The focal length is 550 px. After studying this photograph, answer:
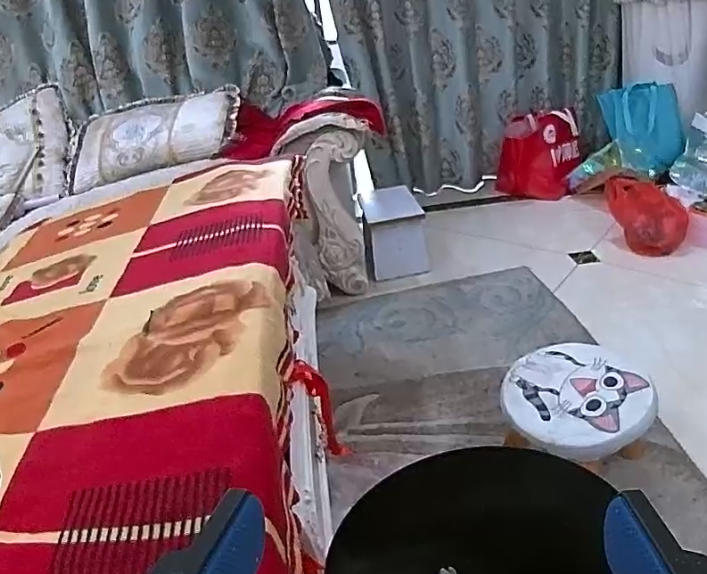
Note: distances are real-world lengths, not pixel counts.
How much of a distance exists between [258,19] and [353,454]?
1536 millimetres

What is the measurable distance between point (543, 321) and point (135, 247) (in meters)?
0.965

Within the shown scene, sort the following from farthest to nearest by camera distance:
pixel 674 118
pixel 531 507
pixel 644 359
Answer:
1. pixel 674 118
2. pixel 644 359
3. pixel 531 507

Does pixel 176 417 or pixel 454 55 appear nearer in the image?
pixel 176 417

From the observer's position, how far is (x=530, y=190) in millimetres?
2071

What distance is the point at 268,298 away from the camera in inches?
23.67

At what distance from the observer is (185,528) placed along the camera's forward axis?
0.322 meters

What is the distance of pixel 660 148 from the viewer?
1790 millimetres

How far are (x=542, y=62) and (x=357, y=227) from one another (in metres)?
1.252

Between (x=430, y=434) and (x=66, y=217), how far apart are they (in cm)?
92.0

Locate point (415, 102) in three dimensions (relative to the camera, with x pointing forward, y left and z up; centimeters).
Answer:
(210.2, -23.0, 74.1)

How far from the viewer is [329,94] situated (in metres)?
1.776

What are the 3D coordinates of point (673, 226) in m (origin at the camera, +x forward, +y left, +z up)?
(1.527, -0.998, 0.217)

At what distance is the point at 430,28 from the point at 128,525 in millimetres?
2079

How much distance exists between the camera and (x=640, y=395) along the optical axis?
785 millimetres

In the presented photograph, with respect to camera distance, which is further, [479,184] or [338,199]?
[479,184]

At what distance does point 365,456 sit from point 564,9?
6.520 ft

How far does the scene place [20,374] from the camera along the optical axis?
0.542m

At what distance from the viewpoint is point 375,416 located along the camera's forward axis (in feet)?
3.610

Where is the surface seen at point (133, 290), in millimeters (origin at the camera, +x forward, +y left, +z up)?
(678, 287, 2)

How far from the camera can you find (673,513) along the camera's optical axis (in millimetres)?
745

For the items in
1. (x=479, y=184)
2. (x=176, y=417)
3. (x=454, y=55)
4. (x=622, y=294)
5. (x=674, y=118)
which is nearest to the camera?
(x=176, y=417)

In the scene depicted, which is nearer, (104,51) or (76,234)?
(76,234)
